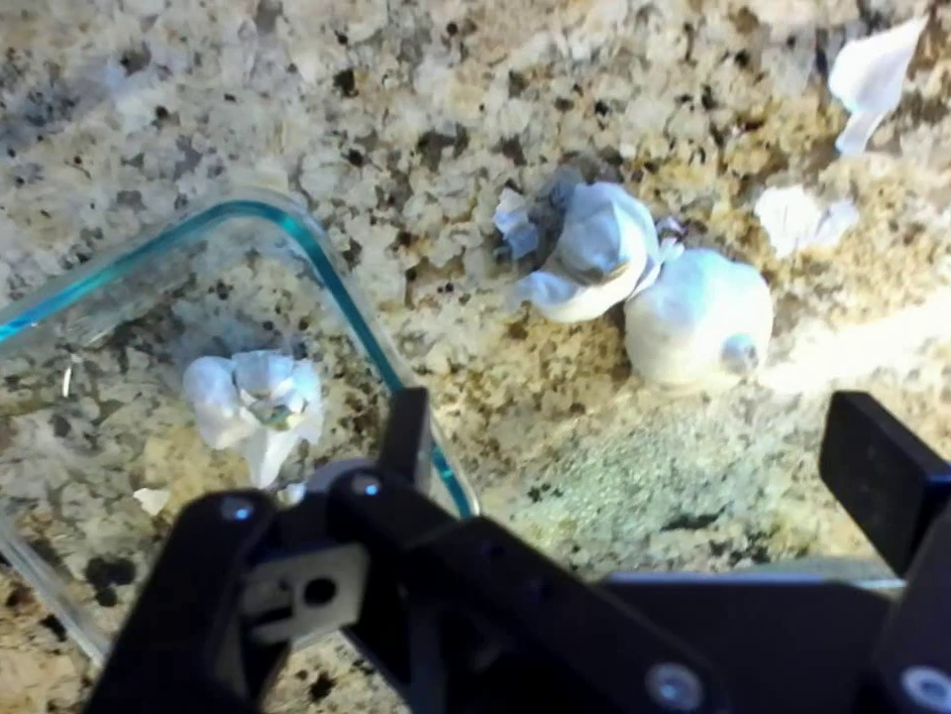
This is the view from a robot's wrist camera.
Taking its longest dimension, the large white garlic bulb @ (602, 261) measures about 0.056m.
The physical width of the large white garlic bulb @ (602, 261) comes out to 0.037m.
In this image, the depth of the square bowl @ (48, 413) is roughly 0.316m.
